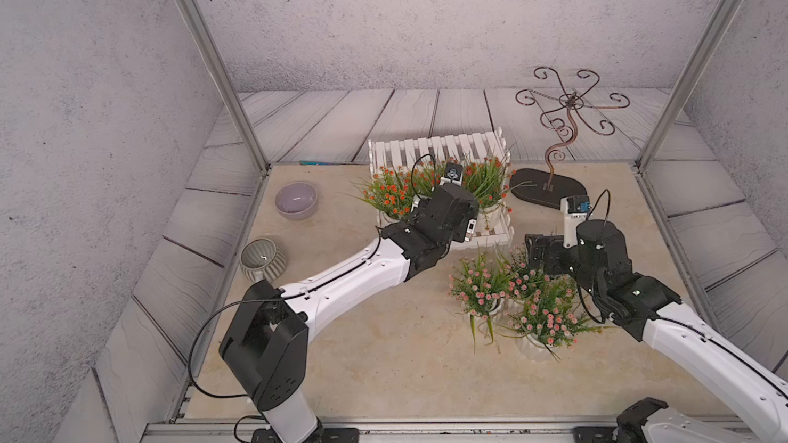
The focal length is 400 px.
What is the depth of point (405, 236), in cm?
61.2
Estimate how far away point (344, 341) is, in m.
0.884
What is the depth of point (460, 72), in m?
1.043
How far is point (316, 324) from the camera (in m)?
0.470
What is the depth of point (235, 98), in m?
1.069
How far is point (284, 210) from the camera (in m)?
1.068
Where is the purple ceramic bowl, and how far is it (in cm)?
(294, 200), 110.3 cm
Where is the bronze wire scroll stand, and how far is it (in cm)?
(572, 103), 92.3 cm
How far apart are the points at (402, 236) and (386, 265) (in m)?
0.070
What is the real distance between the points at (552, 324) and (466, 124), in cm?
62.2
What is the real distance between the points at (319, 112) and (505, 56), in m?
0.530
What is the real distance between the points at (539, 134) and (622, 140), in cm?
25.4
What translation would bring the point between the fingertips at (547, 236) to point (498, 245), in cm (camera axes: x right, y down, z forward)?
-9.4, 2.2, 2.6
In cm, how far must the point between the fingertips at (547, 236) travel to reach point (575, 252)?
12.6
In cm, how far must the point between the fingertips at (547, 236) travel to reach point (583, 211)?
14.0
